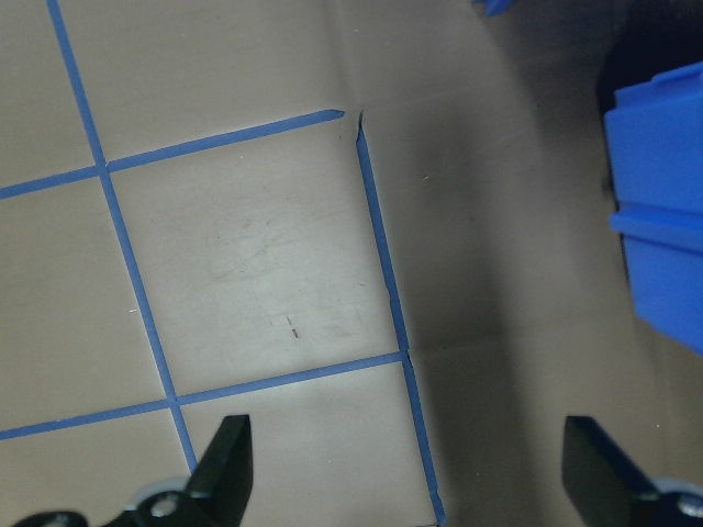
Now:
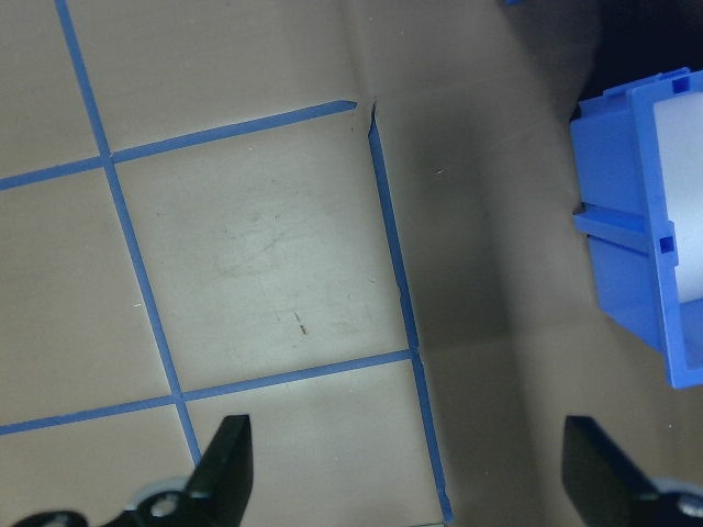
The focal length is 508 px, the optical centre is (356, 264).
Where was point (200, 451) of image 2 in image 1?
[196, 453]
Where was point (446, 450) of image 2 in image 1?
[437, 451]
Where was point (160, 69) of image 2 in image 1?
[154, 81]
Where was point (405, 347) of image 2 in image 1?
[396, 349]
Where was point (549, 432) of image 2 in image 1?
[539, 432]
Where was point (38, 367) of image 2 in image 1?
[36, 373]
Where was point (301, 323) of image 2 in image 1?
[293, 327]
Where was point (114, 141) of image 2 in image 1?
[109, 150]
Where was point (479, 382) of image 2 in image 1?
[468, 383]
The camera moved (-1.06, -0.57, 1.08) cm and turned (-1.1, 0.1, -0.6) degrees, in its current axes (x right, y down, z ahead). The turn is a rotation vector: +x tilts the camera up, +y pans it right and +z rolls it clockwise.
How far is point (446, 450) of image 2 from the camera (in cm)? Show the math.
Same point in image 1: (437, 451)
Lens distortion: small
Corrected for the turn = (437, 451) rotated by (1.1, -0.1, 0.6) degrees = (434, 441)
Disparity in x = 434 - 446 = -12 px
Pixels from centre = 434 - 356 = 78 px
Depth = (focal length · move right - pixels from centre · move ahead) / disparity = (508 · (-1.06) - 78 · 1.08) / (-12) = (-538.48 - 84.24) / (-12) = -622.72 / (-12) = 51.9 cm
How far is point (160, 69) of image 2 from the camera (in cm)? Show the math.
Same point in image 1: (154, 81)
Lens distortion: small
Corrected for the turn = (154, 81) rotated by (1.1, -0.1, 0.6) degrees = (154, 68)
Disparity in x = 154 - 160 = -6 px, too small to triangulate
Depth by eye ≈ 44.3 cm
